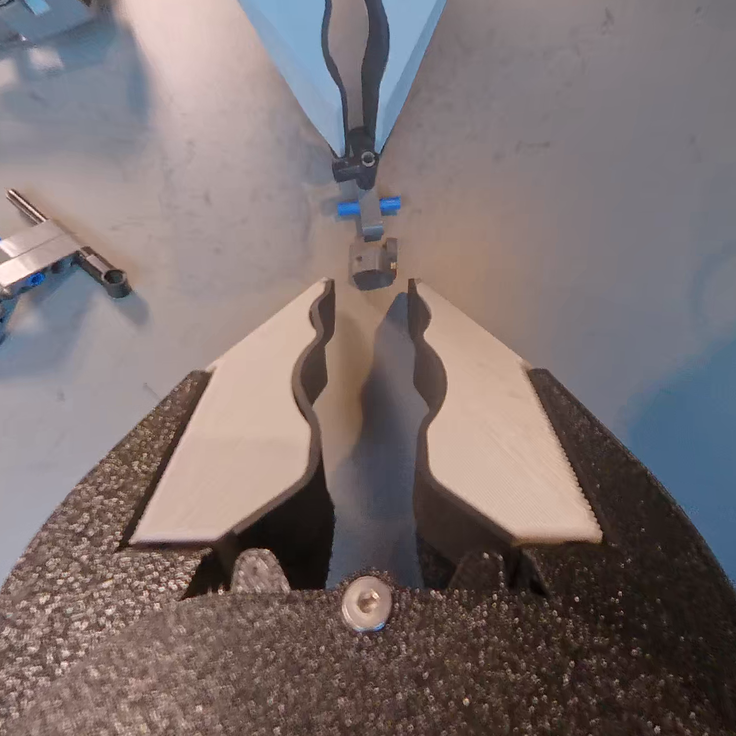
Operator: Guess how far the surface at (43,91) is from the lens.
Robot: 6.2 in
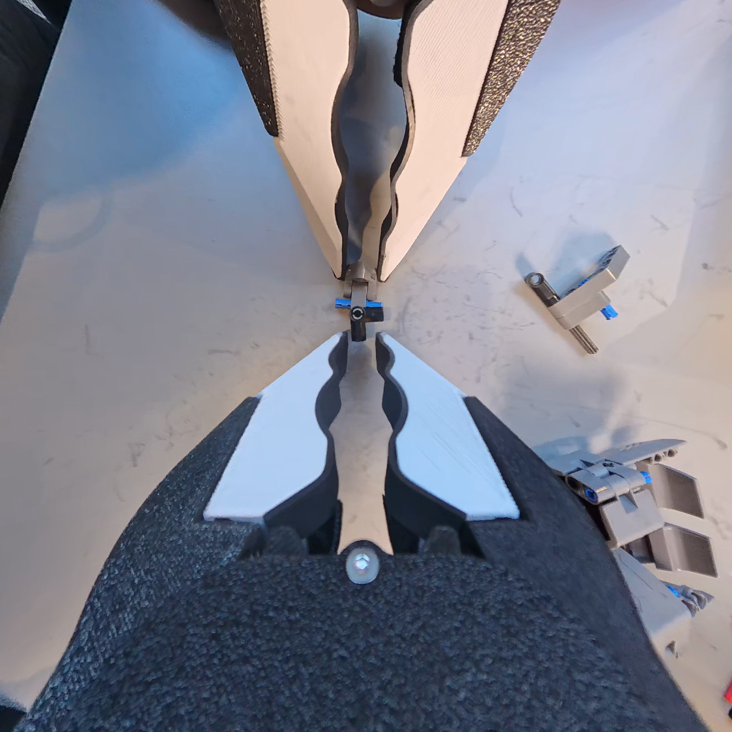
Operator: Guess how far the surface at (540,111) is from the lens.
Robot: 6.6 in
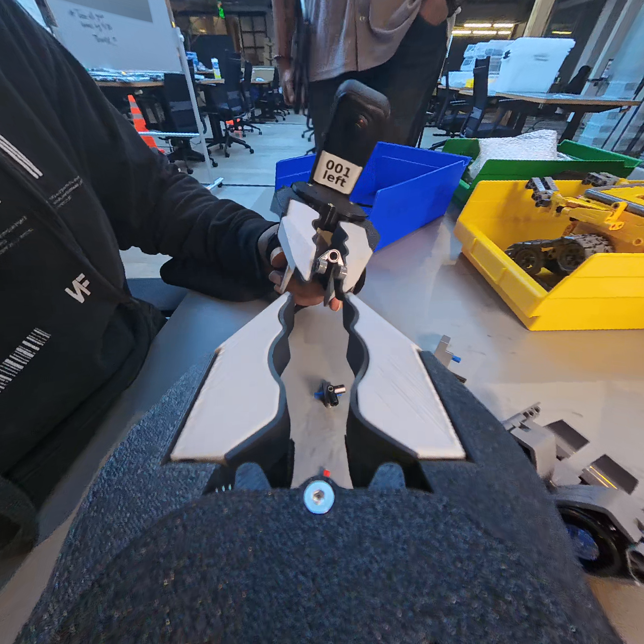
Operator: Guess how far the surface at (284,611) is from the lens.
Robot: 1.5 in
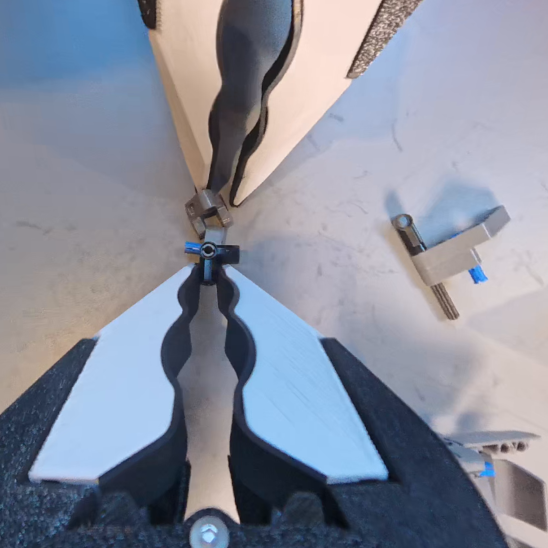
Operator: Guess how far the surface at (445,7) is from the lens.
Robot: 8.2 in
